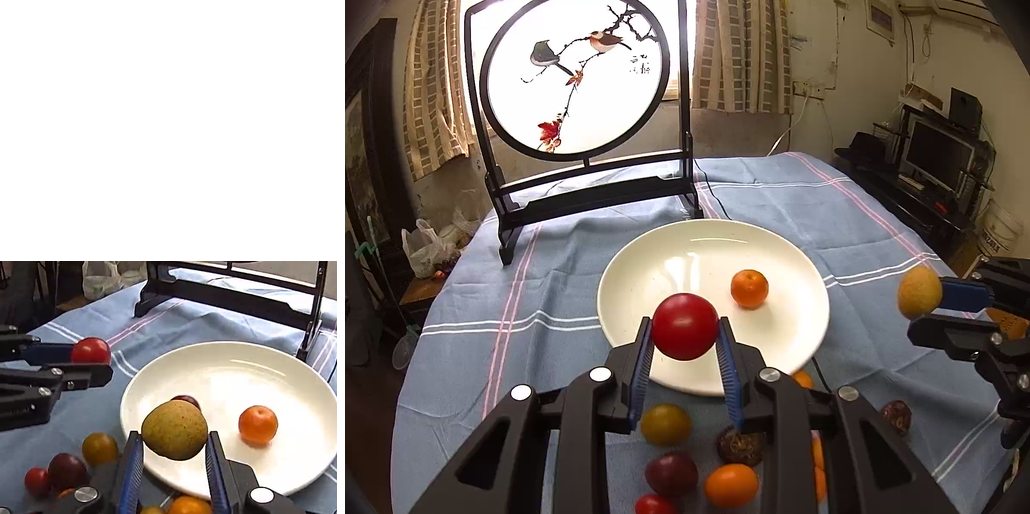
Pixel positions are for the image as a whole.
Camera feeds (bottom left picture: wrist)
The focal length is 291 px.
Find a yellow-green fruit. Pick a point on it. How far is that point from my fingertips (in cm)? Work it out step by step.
Where the fingertips would meet: pixel (177, 446), depth ~ 12.9 cm
Yellow-green fruit: pixel (173, 430), depth ~ 11.4 cm
Ahead = object depth - fingertip depth = 11.4 - 12.9 = -1.5 cm
Right of the fingertips ~ -0.1 cm
Down from the fingertips ~ -1.1 cm
Total distance = sqrt(ahead**2 + right**2 + down**2) = sqrt((-1.5)**2 + (-0.1)**2 + (-1.1)**2) = 1.9 cm
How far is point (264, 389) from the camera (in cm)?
37.4
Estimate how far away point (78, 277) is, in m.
1.620
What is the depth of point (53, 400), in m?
0.146
